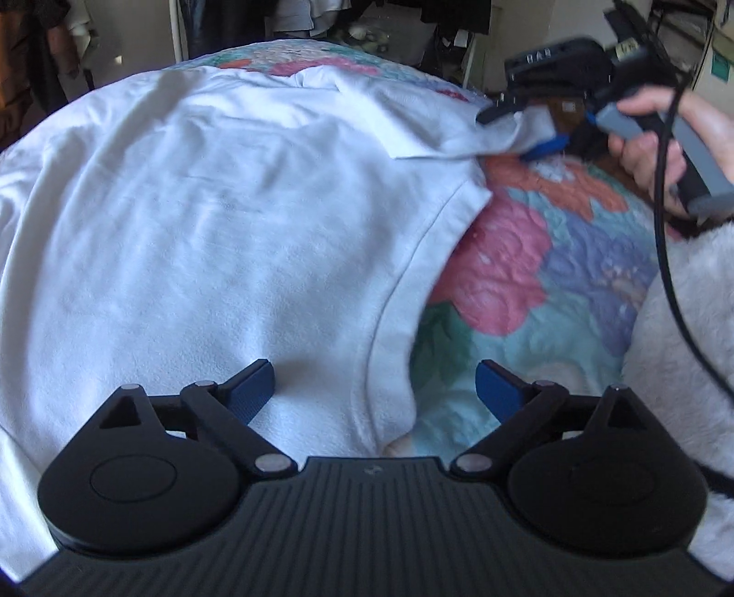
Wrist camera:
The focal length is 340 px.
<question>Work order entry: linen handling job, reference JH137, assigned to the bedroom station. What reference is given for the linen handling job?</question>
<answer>JH137</answer>
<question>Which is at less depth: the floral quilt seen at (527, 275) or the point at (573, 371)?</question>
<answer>The point at (573, 371)</answer>
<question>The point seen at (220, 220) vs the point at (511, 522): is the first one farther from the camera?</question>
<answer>Yes</answer>
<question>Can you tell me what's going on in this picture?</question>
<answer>A white cloth lies spread over a colourful floral cover while a hand on the right holds a black and grey gripper device, with another gripper's dark jaws in the foreground.</answer>
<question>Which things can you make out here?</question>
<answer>White cloth, floral cover, hand, gripper device, black cable, hanging clothes</answer>
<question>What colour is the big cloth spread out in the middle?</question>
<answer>White</answer>
